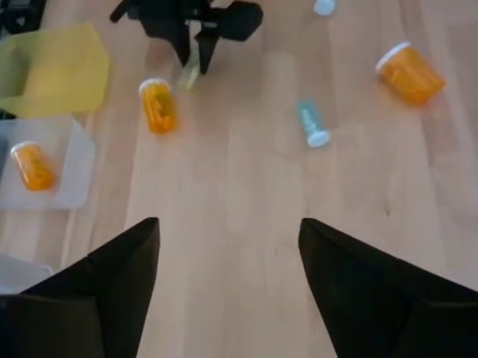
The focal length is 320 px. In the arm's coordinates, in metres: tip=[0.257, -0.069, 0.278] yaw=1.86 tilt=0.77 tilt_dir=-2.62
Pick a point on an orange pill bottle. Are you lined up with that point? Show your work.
Orange pill bottle: at (405, 70)
Spot straight below the gripper: (264, 295)
Error right in the image ≈ 0.188 m
Error up in the image ≈ 0.247 m
Image right, in the arm's axes = (cos(yaw), sin(yaw)) = (cos(1.86), sin(1.86)) = (-0.285, 0.958)
Image up, in the arm's axes = (-sin(yaw), cos(yaw)) = (-0.958, -0.285)
Move = error right · image right + error up · image up = 0.188 · (-0.285, 0.958) + 0.247 · (-0.958, -0.285) = (-0.290, 0.110) m
New position = tip + move = (0.257, -0.069) + (-0.290, 0.110) = (-0.033, 0.041) m
Length of the move = √((-0.290)² + 0.110²) = 0.310 m
Lined up (within 0.02 m)? 0.310 ≥ 0.02, so no
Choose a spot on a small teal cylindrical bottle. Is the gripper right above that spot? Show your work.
Small teal cylindrical bottle: at (319, 137)
Spot straight below the gripper: (264, 295)
Error right in the image ≈ 0.081 m
Error up in the image ≈ 0.179 m
Image right, in the arm's axes = (cos(yaw), sin(yaw)) = (cos(1.86), sin(1.86)) = (-0.285, 0.958)
Image up, in the arm's axes = (-sin(yaw), cos(yaw)) = (-0.958, -0.285)
Move = error right · image right + error up · image up = 0.081 · (-0.285, 0.958) + 0.179 · (-0.958, -0.285) = (-0.195, 0.027) m
New position = tip + move = (0.257, -0.069) + (-0.195, 0.027) = (0.062, -0.042) m
Length of the move = √((-0.195)² + 0.027²) = 0.197 m
Lined up (within 0.02 m)? 0.197 ≥ 0.02, so no
